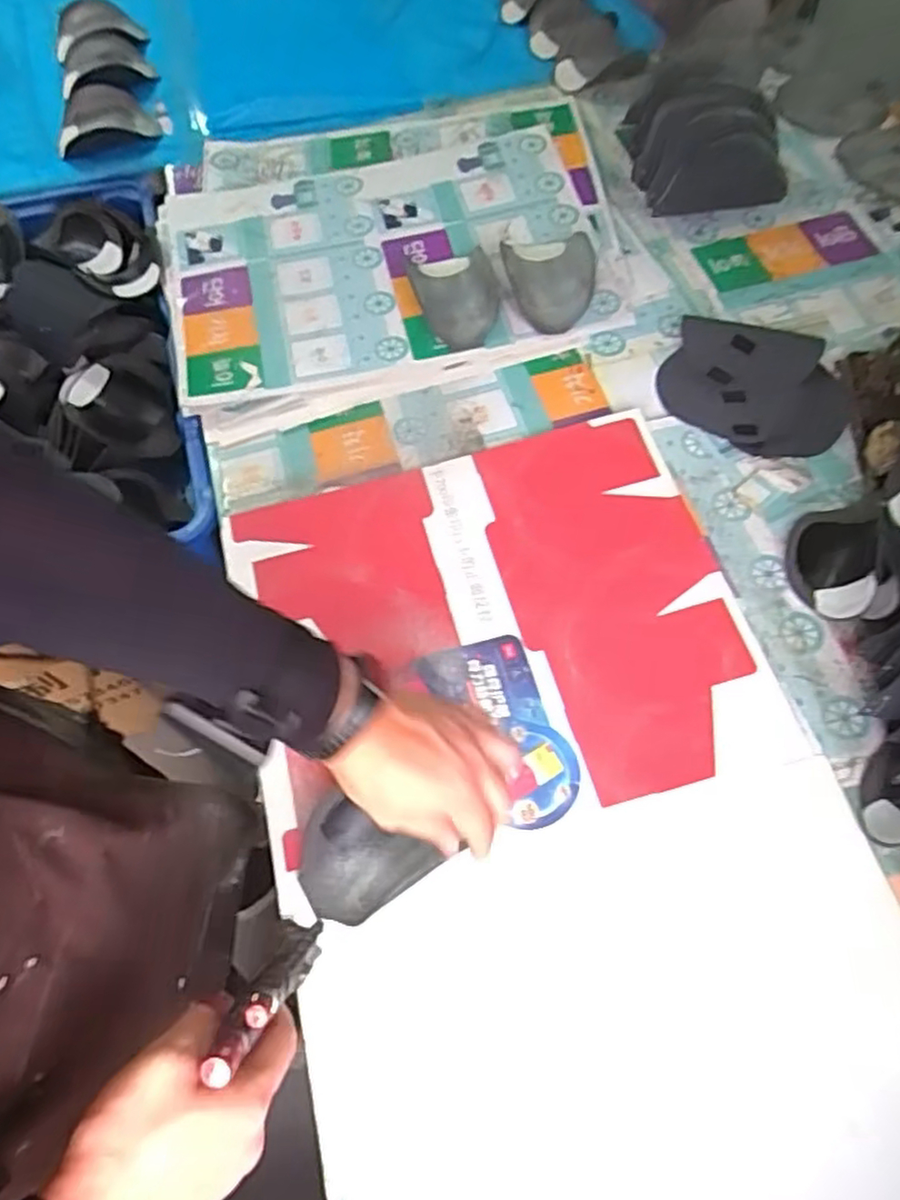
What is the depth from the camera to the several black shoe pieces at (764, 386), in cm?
81.0
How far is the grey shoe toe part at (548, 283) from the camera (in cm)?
87.9
